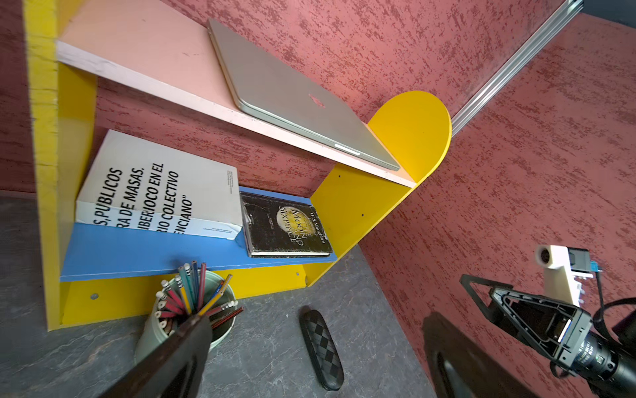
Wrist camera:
[INFO] gripper line to the green pencil cup, vertical (wrist cam): Down 196 millimetres
[INFO] gripper line to the laptop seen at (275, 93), vertical (wrist cam): Up 72 millimetres
[INFO] left or right from the fingertips to the laptop: Left
[INFO] the green pencil cup along-axis offset from the fingertips: 122 millimetres
